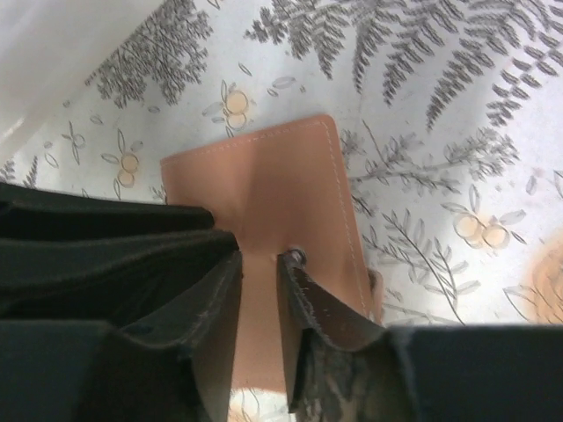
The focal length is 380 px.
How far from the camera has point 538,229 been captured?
14.3 cm

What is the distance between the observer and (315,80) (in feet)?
0.51

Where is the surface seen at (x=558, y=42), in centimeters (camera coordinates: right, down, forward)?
(9.4, -5.7, 13.4)

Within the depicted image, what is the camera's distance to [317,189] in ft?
0.50

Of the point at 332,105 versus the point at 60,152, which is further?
the point at 60,152

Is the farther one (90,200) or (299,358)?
(90,200)

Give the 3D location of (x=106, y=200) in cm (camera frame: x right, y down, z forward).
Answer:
(-6.2, -0.4, 13.0)

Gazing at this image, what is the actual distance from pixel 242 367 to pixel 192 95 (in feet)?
0.42

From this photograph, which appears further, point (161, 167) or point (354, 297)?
point (161, 167)

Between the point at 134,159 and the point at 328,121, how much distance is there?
0.09m

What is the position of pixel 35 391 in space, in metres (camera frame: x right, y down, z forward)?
(-0.020, 0.014, 0.029)

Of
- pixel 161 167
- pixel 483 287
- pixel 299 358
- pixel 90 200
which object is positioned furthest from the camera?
pixel 161 167

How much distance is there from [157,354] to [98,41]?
0.14m

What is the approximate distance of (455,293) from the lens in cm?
15.2

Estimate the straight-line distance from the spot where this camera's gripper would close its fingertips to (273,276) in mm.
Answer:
20

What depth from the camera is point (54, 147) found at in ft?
0.62

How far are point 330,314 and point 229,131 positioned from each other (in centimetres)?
10.5

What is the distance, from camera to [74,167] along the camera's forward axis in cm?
18.8

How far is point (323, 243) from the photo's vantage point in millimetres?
156

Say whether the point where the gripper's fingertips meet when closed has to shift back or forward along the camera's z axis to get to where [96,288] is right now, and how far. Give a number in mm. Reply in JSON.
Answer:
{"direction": "back", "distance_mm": 56}

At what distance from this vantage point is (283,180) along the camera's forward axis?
0.513 feet

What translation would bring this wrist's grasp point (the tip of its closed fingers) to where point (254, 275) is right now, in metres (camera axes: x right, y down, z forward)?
(-0.002, 0.009, 0.019)

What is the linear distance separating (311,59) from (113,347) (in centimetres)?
14.2

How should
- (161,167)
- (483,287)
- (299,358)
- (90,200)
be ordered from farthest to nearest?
(161,167) > (483,287) > (90,200) > (299,358)

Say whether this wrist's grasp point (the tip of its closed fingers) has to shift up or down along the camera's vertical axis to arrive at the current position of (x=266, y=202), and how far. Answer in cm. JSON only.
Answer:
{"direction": "up", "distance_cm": 2.3}

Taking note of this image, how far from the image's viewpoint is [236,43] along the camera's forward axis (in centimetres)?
16.1
